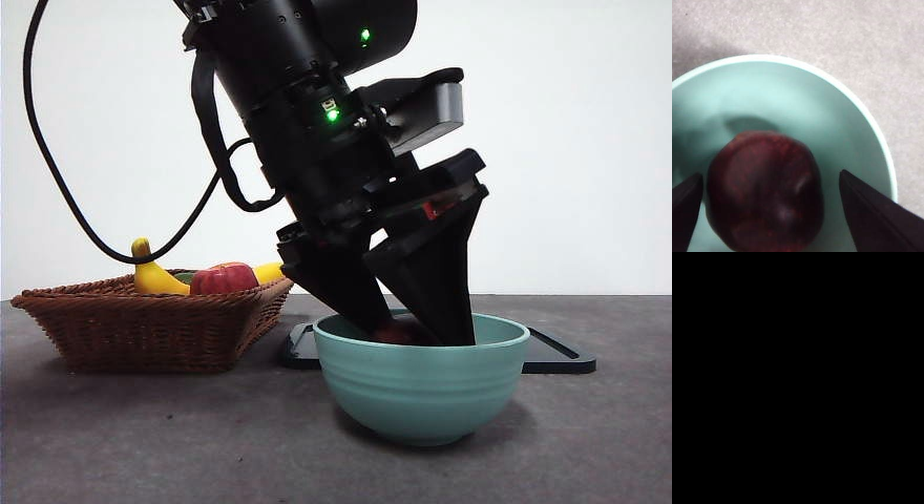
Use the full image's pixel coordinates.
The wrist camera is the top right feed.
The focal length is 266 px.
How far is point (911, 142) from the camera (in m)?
0.183
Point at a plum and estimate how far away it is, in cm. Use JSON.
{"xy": [765, 194], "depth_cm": 10.6}
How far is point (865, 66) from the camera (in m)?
0.188
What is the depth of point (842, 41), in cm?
18.9
